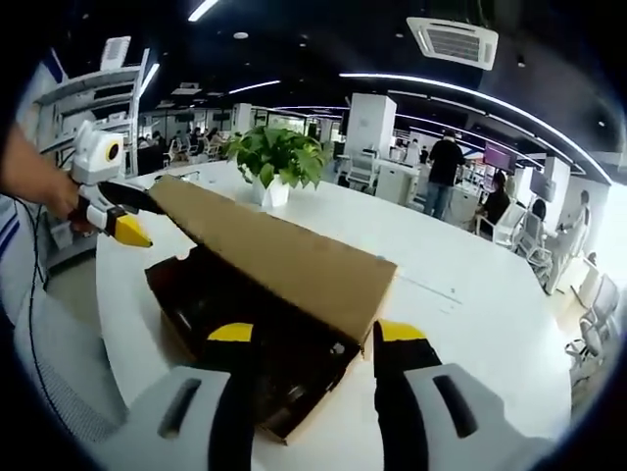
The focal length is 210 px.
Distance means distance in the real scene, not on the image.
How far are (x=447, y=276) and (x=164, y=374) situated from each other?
2.104 ft

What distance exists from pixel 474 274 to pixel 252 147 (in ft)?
2.603

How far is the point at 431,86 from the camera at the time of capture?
3.208 meters

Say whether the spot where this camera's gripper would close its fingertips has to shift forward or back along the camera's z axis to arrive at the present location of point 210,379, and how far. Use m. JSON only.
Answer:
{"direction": "back", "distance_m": 0.075}

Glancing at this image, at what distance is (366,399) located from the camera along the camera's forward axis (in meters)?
0.195

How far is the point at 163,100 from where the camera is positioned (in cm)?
437.2

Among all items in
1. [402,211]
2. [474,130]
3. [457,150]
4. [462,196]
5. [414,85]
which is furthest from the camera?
[474,130]

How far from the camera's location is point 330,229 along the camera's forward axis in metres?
0.648

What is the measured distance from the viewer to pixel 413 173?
2.809m

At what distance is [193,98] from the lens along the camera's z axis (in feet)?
16.585

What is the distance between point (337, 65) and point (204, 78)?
3668 millimetres

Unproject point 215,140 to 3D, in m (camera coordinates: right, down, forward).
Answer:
(-2.896, -2.655, 5.115)

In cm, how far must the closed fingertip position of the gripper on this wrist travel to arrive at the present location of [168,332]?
28.5

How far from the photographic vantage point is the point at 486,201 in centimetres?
194.4

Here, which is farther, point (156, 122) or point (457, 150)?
point (156, 122)

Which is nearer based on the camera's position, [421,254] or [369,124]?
[421,254]

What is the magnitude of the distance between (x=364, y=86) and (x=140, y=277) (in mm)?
5816

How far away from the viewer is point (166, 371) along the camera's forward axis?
0.178 metres

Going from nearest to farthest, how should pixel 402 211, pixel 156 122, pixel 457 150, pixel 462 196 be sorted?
pixel 402 211, pixel 457 150, pixel 462 196, pixel 156 122

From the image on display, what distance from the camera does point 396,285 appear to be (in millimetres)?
425

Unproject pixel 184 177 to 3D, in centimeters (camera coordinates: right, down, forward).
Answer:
(-72.7, -30.7, 96.6)

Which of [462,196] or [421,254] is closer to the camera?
[421,254]

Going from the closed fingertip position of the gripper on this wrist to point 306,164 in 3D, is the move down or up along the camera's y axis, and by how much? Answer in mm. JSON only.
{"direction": "up", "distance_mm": 269}

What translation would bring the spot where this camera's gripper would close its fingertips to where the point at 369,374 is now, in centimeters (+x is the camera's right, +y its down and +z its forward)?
(6.7, 14.5, 10.5)

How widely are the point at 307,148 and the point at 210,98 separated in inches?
287.52

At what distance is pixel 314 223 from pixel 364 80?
5113 mm

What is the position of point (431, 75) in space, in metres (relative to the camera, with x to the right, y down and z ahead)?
(2.204, -2.943, 2.558)
